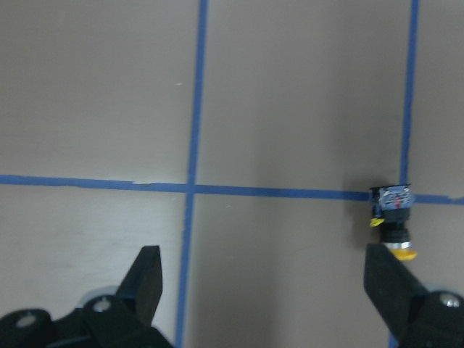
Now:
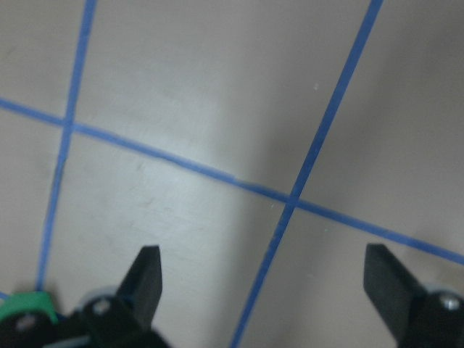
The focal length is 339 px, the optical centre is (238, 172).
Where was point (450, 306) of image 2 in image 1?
on the gripper
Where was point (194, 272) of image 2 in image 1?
hidden
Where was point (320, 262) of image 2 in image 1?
[237, 267]
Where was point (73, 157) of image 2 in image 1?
out of view
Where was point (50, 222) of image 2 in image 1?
out of view
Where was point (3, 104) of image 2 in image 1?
out of view
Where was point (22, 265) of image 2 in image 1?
out of view
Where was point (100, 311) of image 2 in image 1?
on the gripper
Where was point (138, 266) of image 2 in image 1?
on the gripper
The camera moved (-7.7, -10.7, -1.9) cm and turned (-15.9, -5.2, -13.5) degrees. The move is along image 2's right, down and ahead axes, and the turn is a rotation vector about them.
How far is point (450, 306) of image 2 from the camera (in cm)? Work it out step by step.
Same point in image 1: it moves with the camera, so can't triangulate
Depth ≈ 9.6 cm
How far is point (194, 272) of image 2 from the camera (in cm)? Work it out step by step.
Same point in image 1: hidden, so can't triangulate
Depth ≈ 43.0 cm
